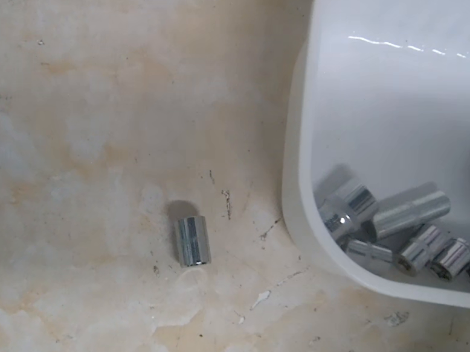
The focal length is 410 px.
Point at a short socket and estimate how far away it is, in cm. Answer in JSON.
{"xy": [457, 255], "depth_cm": 23.0}
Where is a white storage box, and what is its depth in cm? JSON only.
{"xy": [469, 42], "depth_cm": 25.0}
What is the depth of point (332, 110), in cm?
24.6
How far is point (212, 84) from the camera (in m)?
0.247
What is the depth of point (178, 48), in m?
0.248
